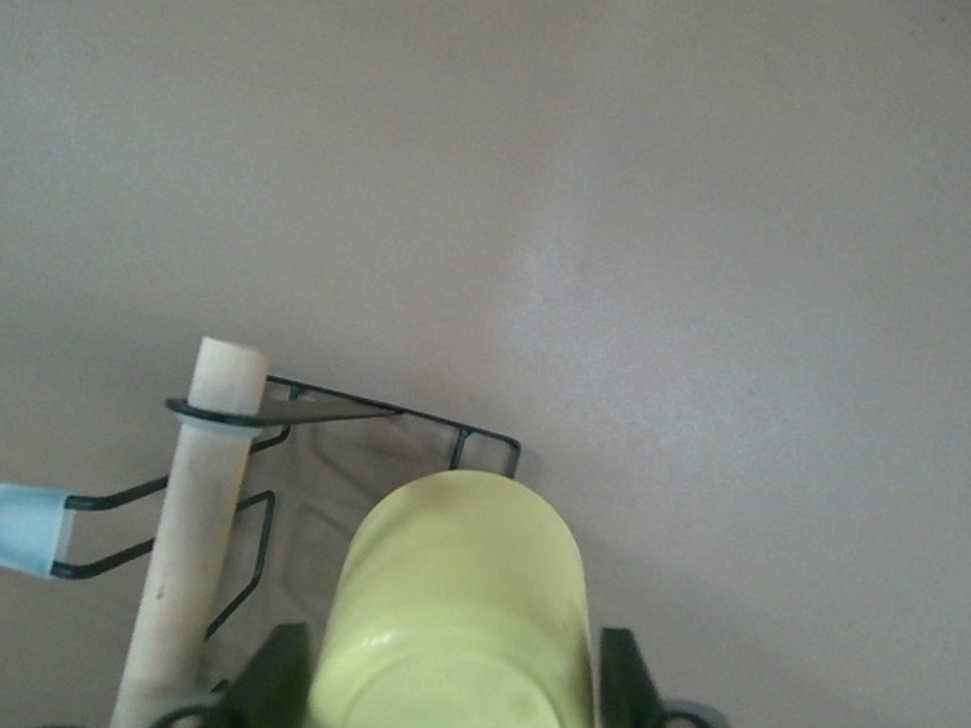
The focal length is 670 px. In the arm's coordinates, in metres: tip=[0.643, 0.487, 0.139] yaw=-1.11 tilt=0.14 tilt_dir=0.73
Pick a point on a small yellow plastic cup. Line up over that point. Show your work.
Small yellow plastic cup: at (458, 660)
Going straight down, the gripper lands at: (458, 656)
Error right in the image ≈ 0.004 m
Error up in the image ≈ 0.014 m
Image right, in the arm's axes = (cos(yaw), sin(yaw)) = (cos(-1.11), sin(-1.11)) = (0.445, -0.896)
Image up, in the arm's axes = (-sin(yaw), cos(yaw)) = (0.896, 0.445)
Move = error right × image right + error up × image up = 0.004 × (0.445, -0.896) + 0.014 × (0.896, 0.445) = (0.014, 0.003) m
New position = tip + move = (0.643, 0.487) + (0.014, 0.003) = (0.657, 0.490) m
Length of the move = √(0.014² + 0.003²) = 0.014 m
Lined up before moving (within 0.02 m)? 0.014 < 0.02, so yes
